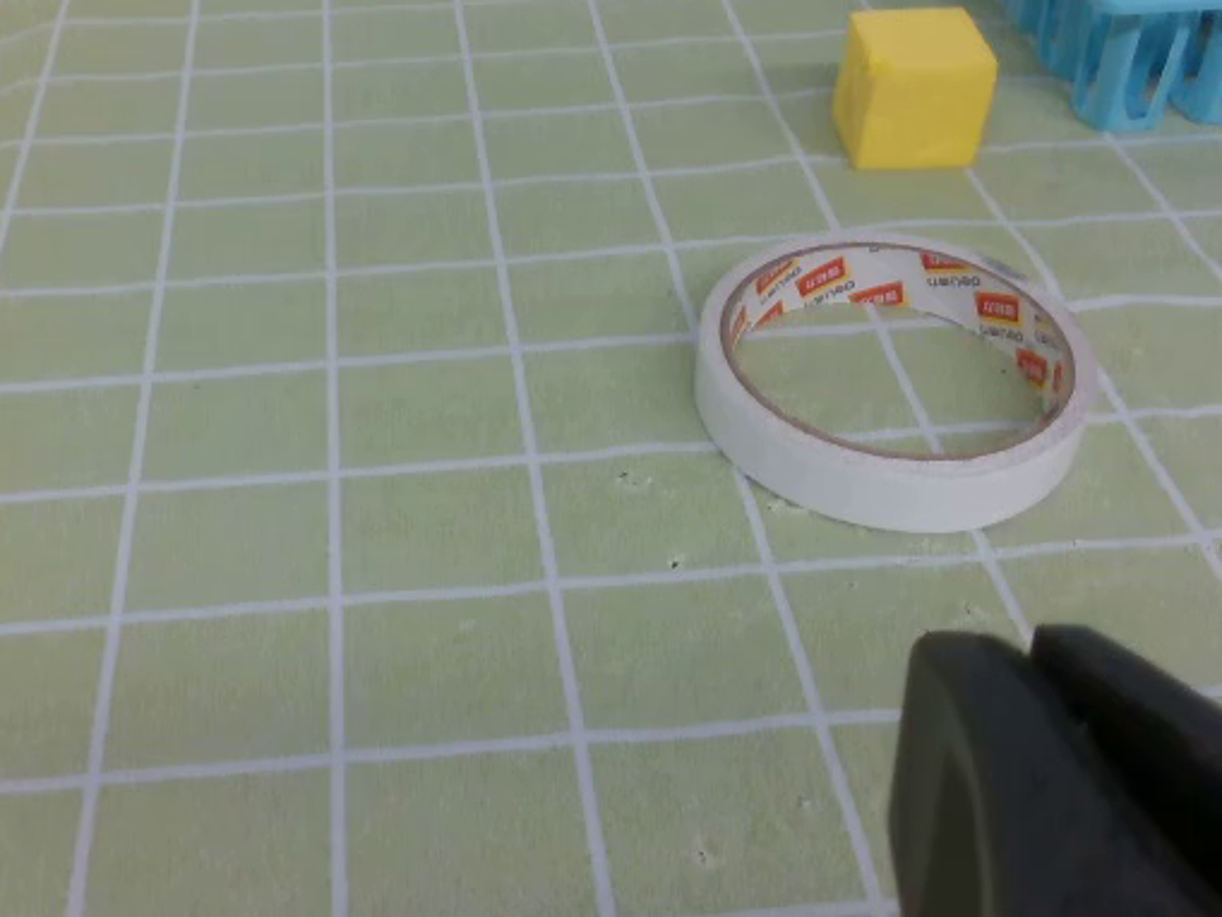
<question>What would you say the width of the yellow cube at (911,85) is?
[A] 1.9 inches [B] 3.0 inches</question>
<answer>[A]</answer>
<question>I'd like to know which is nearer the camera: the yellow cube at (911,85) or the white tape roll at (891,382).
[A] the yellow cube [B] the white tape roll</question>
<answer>[B]</answer>
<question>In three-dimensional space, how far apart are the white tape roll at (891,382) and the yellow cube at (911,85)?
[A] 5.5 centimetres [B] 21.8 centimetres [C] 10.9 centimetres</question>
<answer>[C]</answer>
